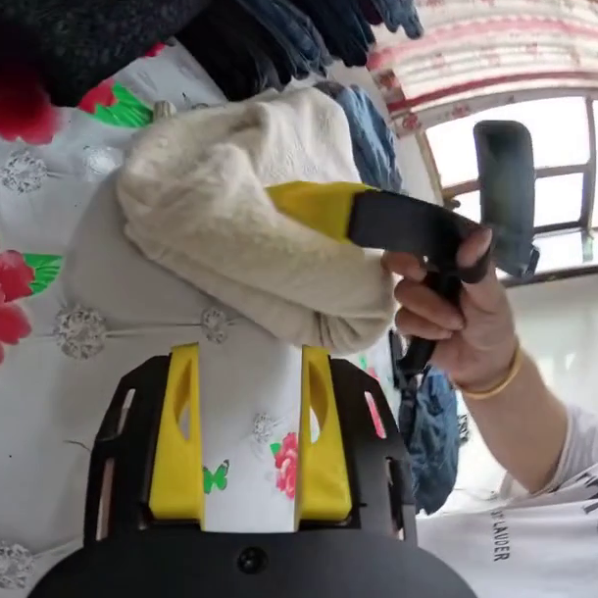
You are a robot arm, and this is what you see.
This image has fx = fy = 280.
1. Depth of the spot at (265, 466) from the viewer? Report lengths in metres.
It's about 0.22 metres away.
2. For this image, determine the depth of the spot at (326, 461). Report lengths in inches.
Close to 3 inches.
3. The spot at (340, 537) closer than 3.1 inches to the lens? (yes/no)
Yes.
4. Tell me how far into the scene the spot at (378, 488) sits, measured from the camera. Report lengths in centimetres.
6 centimetres from the camera.
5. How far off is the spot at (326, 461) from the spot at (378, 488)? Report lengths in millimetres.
My estimate is 17 millimetres.
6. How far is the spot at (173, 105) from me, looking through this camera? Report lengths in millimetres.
Somewhere near 231 millimetres.
